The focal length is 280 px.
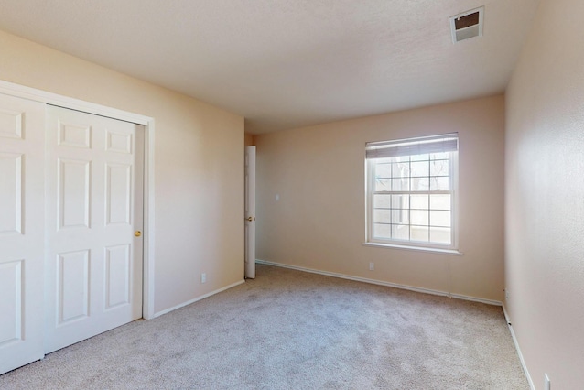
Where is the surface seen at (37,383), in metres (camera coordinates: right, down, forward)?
(-1.77, 1.31, 1.93)

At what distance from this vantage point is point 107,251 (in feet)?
8.86

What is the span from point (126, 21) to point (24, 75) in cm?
98

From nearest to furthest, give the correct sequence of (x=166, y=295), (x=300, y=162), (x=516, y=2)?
(x=516, y=2)
(x=166, y=295)
(x=300, y=162)

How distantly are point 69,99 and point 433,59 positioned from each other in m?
3.17

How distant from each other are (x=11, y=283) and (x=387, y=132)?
4299 millimetres

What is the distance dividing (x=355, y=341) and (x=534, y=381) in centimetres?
122

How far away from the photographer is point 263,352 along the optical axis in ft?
7.61

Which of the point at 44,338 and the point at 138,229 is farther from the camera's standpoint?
the point at 138,229

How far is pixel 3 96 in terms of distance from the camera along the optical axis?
80.1 inches

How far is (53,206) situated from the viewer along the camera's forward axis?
2.32 metres

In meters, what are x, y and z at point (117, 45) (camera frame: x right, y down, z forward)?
(-1.39, -1.20, 2.22)

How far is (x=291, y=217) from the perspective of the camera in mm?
5044

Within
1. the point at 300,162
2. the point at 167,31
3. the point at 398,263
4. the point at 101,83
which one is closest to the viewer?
the point at 167,31

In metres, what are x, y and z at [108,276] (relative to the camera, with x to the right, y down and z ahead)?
(-1.79, 0.80, 2.71)

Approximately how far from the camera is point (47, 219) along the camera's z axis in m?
2.28

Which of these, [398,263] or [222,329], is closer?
[222,329]

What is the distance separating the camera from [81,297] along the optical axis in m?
2.51

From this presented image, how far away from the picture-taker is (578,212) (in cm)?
116

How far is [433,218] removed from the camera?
3833mm

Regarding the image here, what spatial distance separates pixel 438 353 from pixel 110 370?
2.57 m

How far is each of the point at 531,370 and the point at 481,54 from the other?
7.99ft

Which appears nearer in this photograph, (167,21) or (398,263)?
(167,21)
